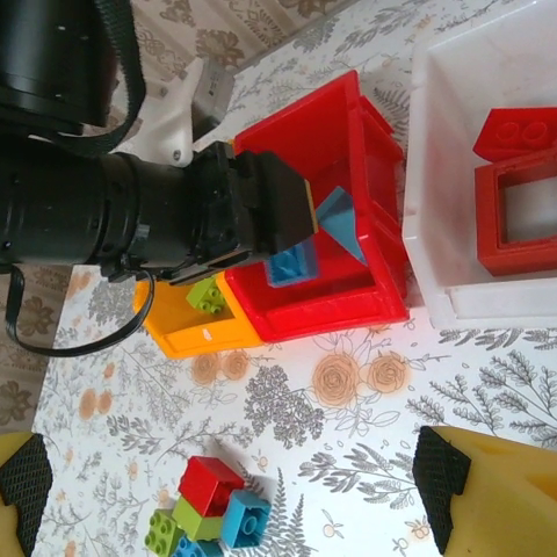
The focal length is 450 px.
Q1. If a zoomed-in crop is centered on the green brick near <205, 296> and I want it on the red brick near <525, 130> instead, which way do I slide the crop, left or right?
A1. Right.

Q2. Would the red brick near <525, 130> lead if the red brick near <525, 130> and the green brick near <205, 296> got reeled in toward the camera together?
A2. Yes.

Q3. To make 'the green brick near <205, 296> is ___ the camera than the red brick near <525, 130>' false, which would you put in the blank, farther from or closer to?
A3. Closer to.

Q4. In standard pixel coordinates, does the red brick near <525, 130> have a smaller x-coordinate than the green brick near <205, 296>?
A4. No.

